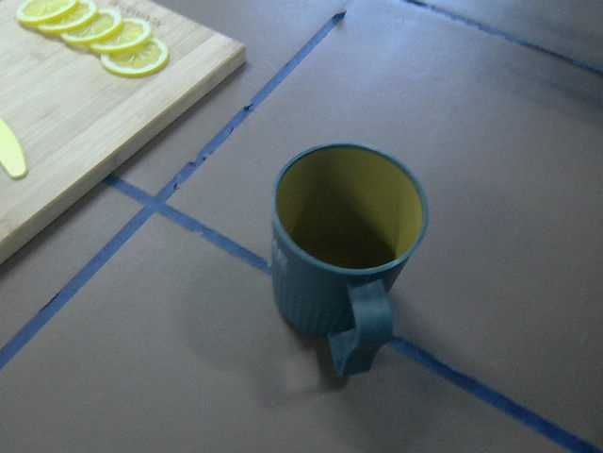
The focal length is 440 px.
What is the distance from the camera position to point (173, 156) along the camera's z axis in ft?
1.233

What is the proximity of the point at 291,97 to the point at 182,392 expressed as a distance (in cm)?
29.3

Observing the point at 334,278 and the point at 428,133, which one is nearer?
the point at 334,278

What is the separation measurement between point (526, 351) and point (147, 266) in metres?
0.261

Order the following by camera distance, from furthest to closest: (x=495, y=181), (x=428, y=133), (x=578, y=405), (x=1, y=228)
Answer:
(x=428, y=133) > (x=495, y=181) > (x=1, y=228) > (x=578, y=405)

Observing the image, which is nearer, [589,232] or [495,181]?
[589,232]

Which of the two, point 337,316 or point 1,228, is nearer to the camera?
point 337,316

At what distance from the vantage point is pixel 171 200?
346 millimetres

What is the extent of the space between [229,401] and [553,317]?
0.736 ft

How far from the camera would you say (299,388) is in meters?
0.264

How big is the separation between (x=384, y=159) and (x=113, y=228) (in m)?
0.207

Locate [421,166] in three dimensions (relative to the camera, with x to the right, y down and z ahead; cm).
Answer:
(10.7, -5.6, 39.2)

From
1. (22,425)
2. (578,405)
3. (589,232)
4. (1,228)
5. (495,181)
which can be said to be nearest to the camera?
(22,425)

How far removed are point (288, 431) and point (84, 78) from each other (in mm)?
348

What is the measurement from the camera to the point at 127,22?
426 mm

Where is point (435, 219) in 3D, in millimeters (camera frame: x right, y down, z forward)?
(108, -8, 354)

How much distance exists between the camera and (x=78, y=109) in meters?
0.376

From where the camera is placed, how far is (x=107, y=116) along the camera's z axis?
1.230ft

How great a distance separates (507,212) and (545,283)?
0.222 feet

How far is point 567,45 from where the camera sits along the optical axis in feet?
1.597

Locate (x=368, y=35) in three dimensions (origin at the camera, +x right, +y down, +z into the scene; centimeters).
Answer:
(7.7, -22.2, 50.2)

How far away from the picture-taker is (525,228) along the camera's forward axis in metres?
0.348

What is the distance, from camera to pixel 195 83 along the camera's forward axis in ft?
1.353
